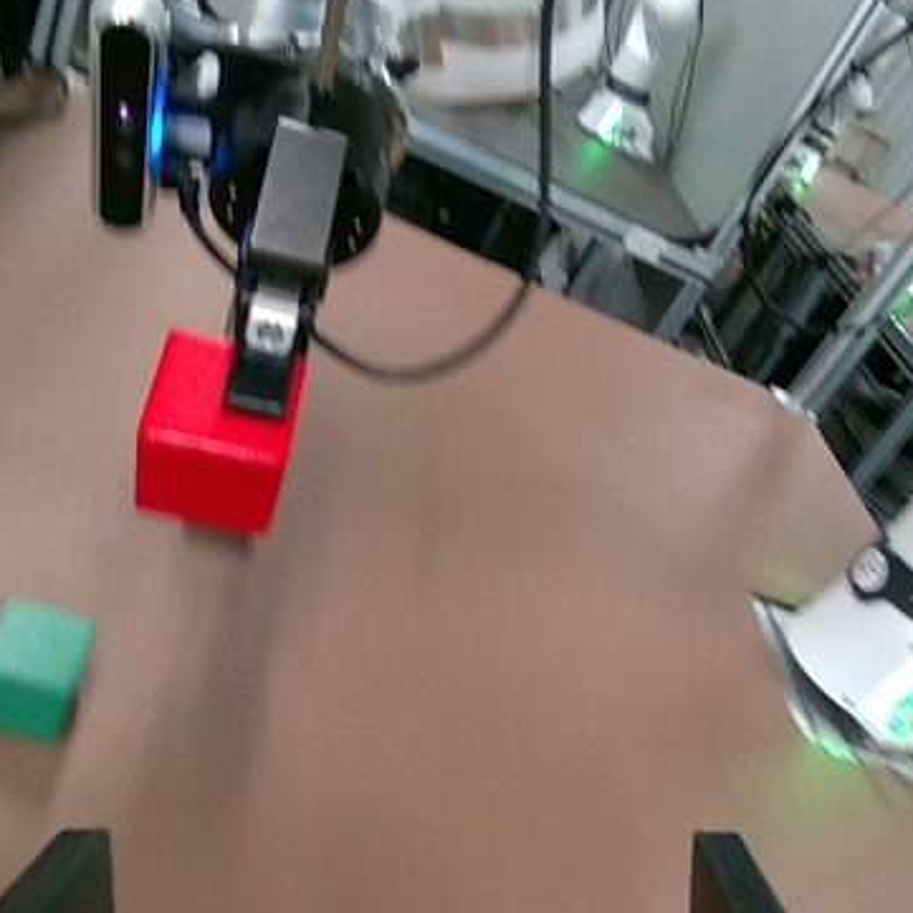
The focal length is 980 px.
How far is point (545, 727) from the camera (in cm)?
71.4
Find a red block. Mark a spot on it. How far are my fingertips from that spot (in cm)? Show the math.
Where the fingertips would meet: at (406, 852), depth ~ 16.4 cm
Red block: at (221, 433), depth ~ 39.1 cm
Ahead = object depth - fingertip depth = 39.1 - 16.4 = 22.7 cm
Right of the fingertips ~ -8.8 cm
Down from the fingertips ~ -8.1 cm
Distance = sqrt(ahead**2 + right**2 + down**2) = sqrt(22.7**2 + (-8.8)**2 + (-8.1)**2) = 25.7 cm
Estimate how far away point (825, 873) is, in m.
0.724
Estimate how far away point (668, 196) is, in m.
2.555
